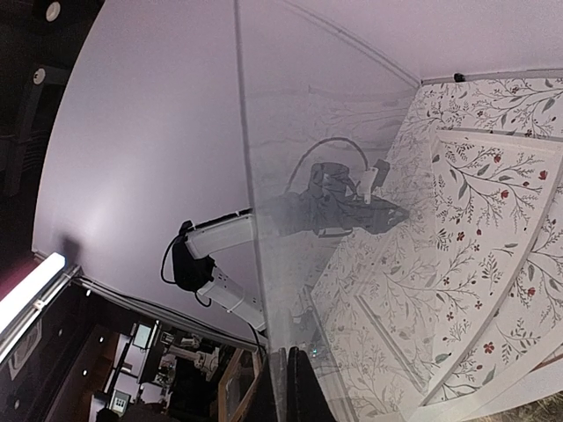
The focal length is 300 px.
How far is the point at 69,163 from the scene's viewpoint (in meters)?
0.734

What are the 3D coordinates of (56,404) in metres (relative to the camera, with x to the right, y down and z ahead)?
(-3.350, 2.891, 2.876)

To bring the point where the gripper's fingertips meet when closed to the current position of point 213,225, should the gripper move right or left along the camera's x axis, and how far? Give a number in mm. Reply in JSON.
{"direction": "left", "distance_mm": 142}

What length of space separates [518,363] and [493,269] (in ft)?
0.476

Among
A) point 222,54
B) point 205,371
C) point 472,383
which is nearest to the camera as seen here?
point 472,383

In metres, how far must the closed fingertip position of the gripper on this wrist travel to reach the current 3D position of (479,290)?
0.403

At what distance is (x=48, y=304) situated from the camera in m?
0.627

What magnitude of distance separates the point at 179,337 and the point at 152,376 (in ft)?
0.777

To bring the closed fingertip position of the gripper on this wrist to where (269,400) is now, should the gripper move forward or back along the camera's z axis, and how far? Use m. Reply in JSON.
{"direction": "back", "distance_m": 0.029}

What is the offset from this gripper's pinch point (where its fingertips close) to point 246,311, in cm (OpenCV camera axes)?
(-8.8, 19.1, 59.0)

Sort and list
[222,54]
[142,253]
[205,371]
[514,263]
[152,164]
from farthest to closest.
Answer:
[205,371] → [142,253] → [152,164] → [222,54] → [514,263]

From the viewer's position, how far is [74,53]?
6.666 feet

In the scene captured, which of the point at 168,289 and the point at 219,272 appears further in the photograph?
the point at 168,289

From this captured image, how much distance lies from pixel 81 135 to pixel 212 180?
0.423 m

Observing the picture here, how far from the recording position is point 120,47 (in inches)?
25.95

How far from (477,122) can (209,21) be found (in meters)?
0.694

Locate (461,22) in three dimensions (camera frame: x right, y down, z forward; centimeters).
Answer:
(32.2, -33.8, 40.3)

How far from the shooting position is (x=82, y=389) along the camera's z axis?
3465 millimetres

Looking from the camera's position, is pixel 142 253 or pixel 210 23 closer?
pixel 210 23

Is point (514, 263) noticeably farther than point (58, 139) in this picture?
No

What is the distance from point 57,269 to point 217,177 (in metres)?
0.573

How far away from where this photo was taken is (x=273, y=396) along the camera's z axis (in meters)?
0.066

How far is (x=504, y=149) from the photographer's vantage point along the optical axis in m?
0.408

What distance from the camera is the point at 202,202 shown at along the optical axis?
2.723 feet

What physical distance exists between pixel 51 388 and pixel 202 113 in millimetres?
4972

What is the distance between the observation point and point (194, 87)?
2.398 feet

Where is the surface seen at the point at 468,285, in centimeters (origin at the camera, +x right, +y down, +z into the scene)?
(28.4, 11.7, 39.0)
